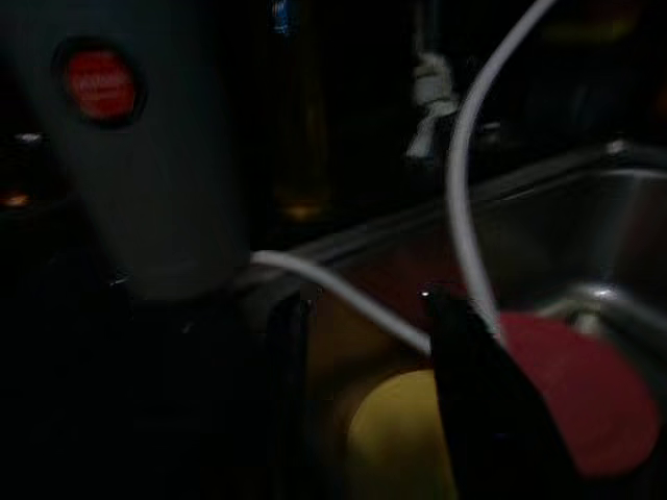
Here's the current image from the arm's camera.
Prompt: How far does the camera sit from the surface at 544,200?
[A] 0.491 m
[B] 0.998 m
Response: A

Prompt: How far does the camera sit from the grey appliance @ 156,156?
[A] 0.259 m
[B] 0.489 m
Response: A

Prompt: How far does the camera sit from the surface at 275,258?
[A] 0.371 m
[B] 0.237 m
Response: A

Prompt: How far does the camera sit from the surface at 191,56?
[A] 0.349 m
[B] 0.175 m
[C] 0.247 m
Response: C

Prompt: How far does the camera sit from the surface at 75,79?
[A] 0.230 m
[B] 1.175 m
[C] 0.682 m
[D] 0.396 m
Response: A

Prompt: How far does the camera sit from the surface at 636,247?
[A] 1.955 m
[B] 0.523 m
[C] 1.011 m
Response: B

